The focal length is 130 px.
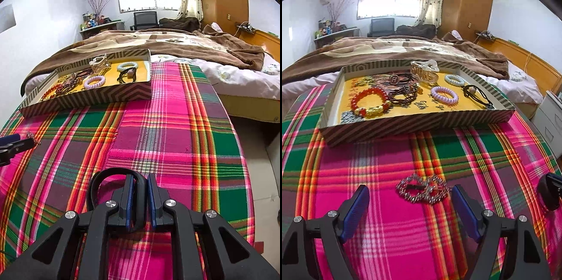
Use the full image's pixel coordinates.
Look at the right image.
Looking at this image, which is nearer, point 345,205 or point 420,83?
point 345,205

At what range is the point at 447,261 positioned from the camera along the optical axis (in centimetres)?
7.8

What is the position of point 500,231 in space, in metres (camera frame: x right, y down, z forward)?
(0.047, 0.051, 0.053)

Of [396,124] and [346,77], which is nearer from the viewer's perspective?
[396,124]

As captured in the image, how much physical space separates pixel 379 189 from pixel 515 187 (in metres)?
0.171

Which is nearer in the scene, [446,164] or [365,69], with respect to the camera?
[446,164]

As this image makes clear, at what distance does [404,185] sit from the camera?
0.398ft

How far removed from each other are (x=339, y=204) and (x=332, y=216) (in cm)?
4.7

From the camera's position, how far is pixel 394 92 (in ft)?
0.714

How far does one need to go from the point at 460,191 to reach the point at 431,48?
112.3 centimetres

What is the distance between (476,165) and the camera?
153mm

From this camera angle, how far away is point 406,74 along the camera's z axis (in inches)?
11.25

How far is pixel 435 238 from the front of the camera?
93 mm

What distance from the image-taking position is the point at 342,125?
120 millimetres

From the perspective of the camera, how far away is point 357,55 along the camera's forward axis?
0.550 meters

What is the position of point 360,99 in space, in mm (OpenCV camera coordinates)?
(-105, -73, 204)

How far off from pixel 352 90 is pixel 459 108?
0.208 m
